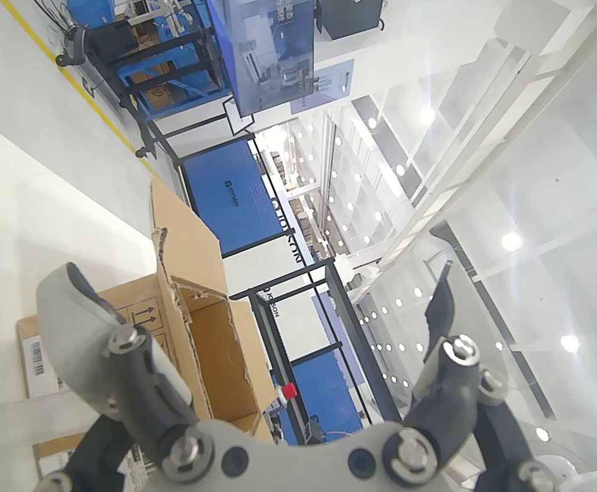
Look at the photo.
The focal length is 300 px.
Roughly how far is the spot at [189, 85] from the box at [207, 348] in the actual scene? 318 cm.
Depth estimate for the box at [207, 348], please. 57 cm.
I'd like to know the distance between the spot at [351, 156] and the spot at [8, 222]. 590 cm.
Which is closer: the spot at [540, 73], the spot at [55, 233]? The spot at [55, 233].
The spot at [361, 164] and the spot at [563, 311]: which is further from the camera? The spot at [361, 164].
